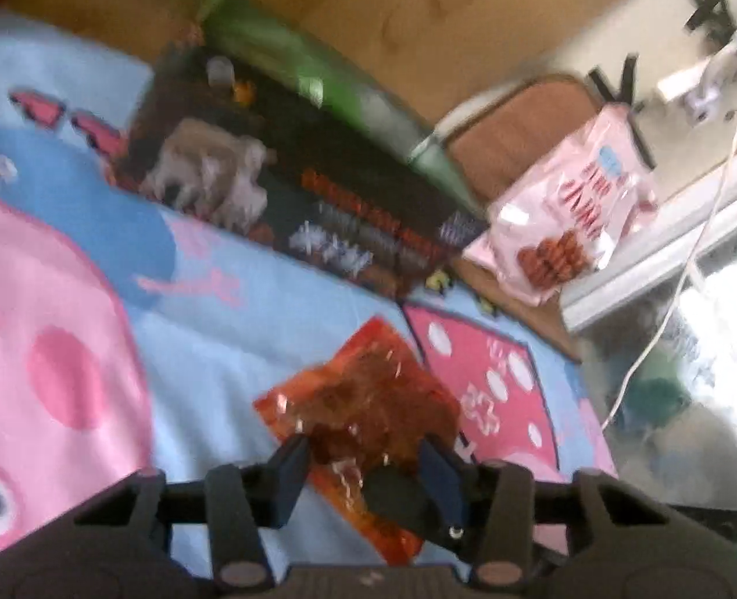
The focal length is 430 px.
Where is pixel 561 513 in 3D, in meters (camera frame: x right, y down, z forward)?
(0.044, 0.047, 0.082)

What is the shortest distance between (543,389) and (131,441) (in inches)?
14.97

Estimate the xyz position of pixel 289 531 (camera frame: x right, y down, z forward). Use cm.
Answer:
(-2.9, 8.5, 14.1)

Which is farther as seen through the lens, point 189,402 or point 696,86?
point 696,86

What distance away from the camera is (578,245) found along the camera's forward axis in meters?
0.430

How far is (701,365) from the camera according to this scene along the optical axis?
52.7 cm

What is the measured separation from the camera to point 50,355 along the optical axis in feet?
0.370

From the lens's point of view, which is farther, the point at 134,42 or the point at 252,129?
the point at 134,42

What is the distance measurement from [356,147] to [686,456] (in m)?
0.679

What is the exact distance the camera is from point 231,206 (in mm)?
197

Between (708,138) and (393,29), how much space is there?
512 millimetres

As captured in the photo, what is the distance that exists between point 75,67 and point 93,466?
0.231 m

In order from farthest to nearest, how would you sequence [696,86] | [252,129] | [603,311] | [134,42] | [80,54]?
[603,311] > [696,86] > [134,42] > [80,54] > [252,129]

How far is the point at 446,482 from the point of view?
4.36 inches

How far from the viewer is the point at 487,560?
2.29 inches

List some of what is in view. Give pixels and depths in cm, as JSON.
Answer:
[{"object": "dark printed box", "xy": [301, 188], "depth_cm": 20.0}, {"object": "light-blue cartoon blanket", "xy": [198, 350], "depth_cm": 15.9}, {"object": "pink snack bag", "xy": [569, 216], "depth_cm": 40.3}, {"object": "brown cushion", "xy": [523, 124], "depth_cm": 40.6}]

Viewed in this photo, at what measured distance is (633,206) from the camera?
17.30 inches

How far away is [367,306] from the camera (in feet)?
0.852
